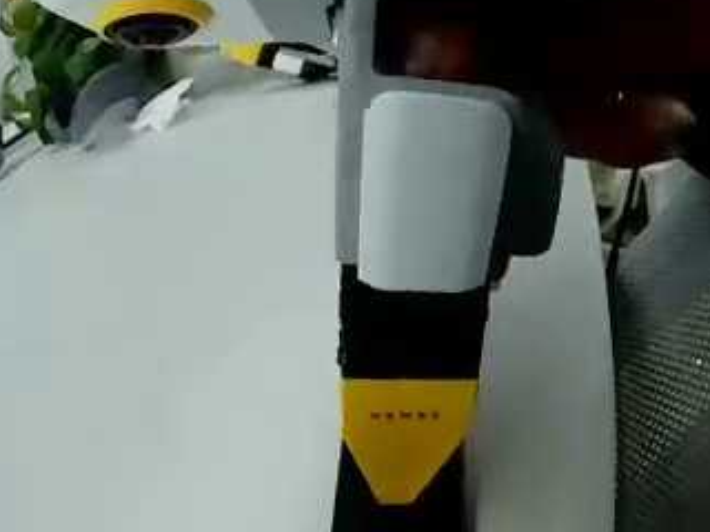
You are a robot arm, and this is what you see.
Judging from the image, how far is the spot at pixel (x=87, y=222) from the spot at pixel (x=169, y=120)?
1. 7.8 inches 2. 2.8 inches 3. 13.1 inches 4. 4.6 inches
1.
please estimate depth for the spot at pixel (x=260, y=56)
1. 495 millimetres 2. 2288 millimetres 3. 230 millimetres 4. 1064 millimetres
1.
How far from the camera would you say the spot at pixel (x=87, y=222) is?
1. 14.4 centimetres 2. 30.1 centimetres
2.
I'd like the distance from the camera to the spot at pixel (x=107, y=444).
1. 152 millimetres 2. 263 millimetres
1.
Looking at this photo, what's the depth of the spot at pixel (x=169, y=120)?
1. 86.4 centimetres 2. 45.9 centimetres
2.
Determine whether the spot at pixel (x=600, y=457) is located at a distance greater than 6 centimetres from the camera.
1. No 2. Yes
2.
